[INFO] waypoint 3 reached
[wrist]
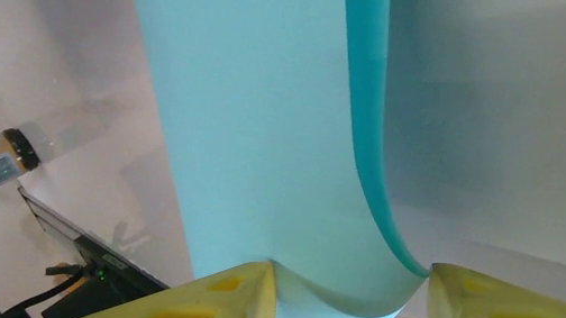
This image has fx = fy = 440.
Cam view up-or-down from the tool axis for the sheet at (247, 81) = up
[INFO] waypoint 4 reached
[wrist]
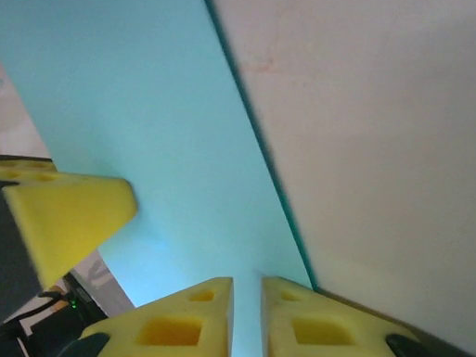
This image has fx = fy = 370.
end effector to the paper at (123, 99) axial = 3.8 centimetres
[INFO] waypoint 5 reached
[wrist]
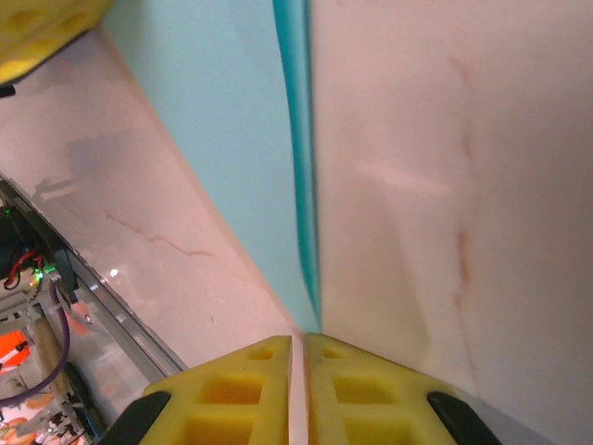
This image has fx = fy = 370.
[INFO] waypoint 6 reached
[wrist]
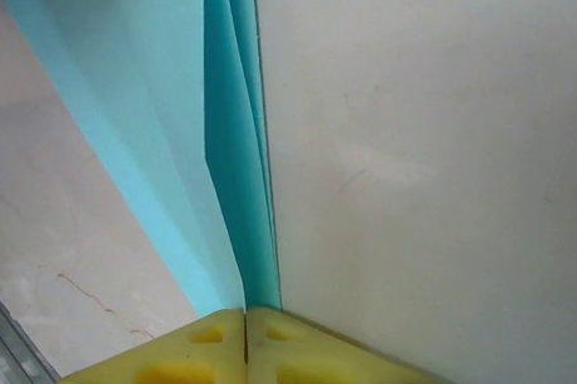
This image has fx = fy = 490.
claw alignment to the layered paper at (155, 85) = 1.9 centimetres to the left, then 4.1 centimetres up
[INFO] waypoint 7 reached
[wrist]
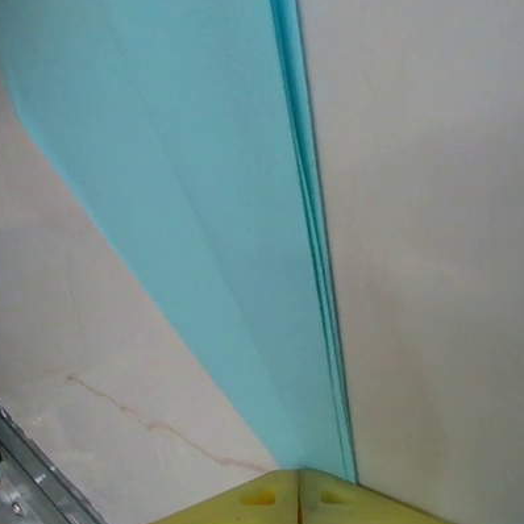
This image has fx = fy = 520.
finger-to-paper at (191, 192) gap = 5.7 centimetres
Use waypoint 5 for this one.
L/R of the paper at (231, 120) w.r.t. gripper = left
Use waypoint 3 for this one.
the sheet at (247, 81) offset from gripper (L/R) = 2.2 centimetres to the left
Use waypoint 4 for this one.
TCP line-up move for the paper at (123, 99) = 3.8 centimetres to the left, then 4.0 centimetres up
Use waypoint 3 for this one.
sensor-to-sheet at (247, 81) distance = 9.4 centimetres
